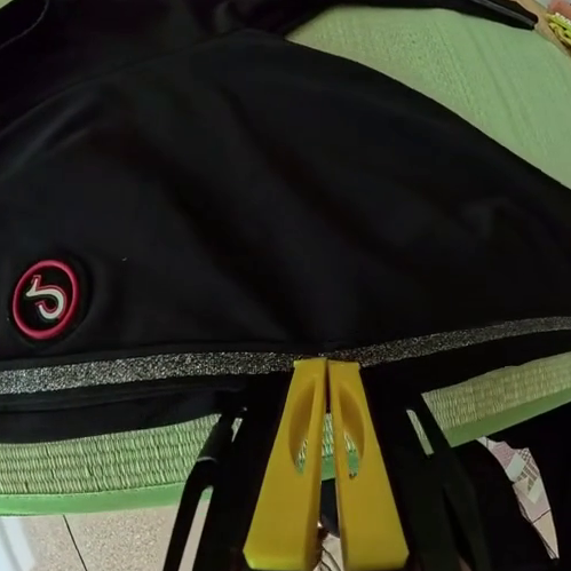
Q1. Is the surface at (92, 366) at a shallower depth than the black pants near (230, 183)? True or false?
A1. True.

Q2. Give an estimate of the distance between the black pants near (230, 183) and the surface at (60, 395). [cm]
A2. 18.9 centimeters.

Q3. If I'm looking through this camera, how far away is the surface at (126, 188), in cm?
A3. 22.0 centimeters.

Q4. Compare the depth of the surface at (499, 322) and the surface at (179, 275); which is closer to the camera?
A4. The surface at (179, 275).

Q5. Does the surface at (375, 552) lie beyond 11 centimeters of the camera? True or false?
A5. False.

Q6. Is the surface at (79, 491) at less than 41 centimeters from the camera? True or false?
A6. True.

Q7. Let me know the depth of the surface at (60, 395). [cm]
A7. 18.3 centimeters.

